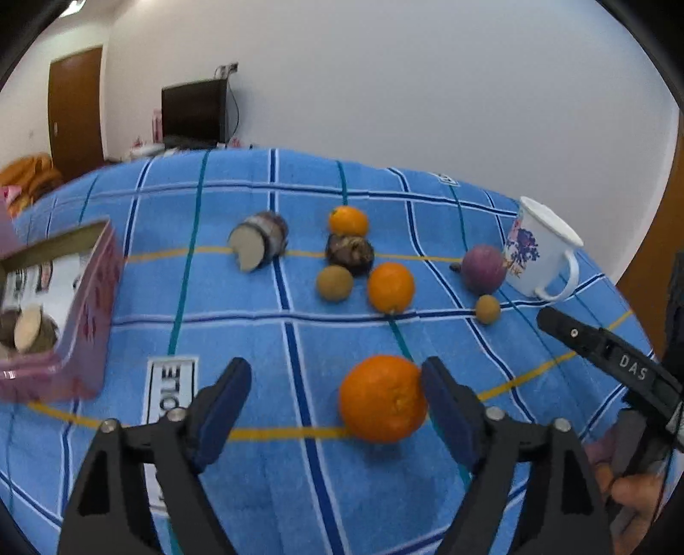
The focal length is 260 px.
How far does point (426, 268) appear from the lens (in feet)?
0.84

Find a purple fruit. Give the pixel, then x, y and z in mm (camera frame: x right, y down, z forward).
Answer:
(483,268), at (139, -22, 216)

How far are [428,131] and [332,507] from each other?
1.27 m

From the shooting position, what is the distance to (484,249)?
0.725ft

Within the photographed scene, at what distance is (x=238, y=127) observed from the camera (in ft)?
4.43

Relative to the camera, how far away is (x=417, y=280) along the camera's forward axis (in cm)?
23.8

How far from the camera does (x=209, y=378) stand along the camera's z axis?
5.21 inches

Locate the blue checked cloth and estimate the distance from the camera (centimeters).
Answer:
(257, 342), 15.7 centimeters

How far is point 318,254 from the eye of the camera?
240mm

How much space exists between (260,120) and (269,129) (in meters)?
0.09

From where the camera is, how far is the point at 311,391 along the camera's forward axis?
0.14 metres

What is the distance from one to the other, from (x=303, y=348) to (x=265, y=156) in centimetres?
21.9

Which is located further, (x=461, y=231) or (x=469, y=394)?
(x=461, y=231)

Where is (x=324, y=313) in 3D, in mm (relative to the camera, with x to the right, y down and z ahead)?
(-7, 15, 189)

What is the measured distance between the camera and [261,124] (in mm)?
1279

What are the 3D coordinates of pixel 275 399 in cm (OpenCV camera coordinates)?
(-3.2, 5.8, 13.2)

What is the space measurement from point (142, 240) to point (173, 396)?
17.1 centimetres

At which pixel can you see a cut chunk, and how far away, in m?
[259, 246], 0.199 m

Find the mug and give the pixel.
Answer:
(541, 252)

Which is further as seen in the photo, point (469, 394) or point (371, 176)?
point (371, 176)

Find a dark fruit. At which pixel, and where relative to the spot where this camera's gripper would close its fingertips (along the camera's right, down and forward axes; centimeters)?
(349, 253), offset (1.3, -6.7, 8.4)

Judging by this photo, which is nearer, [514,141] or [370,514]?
[370,514]

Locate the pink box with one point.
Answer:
(92, 308)
